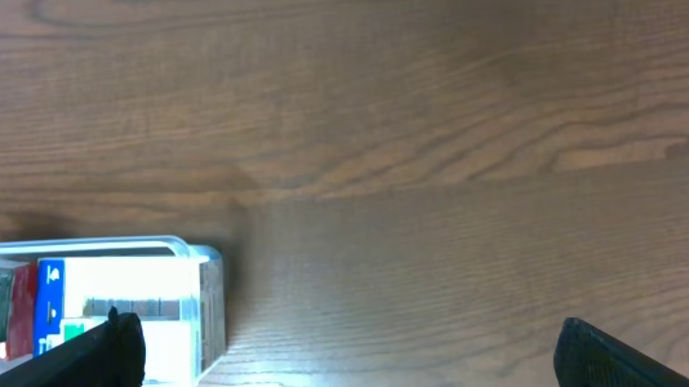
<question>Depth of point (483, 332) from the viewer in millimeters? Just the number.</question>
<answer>374</answer>
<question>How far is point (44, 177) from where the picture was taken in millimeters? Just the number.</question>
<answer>441</answer>
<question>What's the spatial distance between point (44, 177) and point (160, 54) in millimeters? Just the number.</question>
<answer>178</answer>
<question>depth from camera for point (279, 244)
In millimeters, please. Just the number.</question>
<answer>404</answer>
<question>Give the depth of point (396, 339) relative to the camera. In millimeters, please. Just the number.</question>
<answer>382</answer>
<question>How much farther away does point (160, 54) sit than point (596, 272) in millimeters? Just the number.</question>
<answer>71</answer>
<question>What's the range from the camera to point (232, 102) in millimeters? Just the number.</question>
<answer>424</answer>
